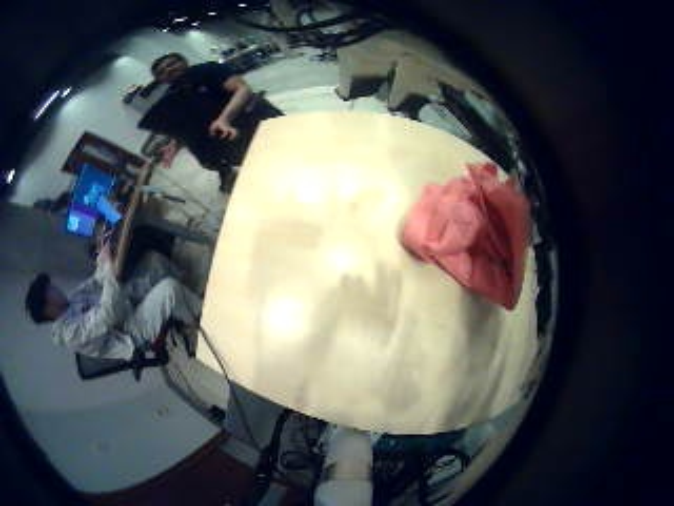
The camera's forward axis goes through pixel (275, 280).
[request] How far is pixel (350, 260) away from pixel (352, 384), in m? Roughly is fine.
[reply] Approximately 0.22 m.
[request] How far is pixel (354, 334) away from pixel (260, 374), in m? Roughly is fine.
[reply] Approximately 0.21 m.
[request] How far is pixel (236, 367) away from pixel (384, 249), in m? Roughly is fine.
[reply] Approximately 0.38 m.
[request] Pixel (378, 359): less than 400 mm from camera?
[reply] yes
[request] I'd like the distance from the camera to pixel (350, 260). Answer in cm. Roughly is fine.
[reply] The camera is 26 cm from pixel (350, 260).
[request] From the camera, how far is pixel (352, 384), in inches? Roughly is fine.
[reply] About 9 in from the camera.
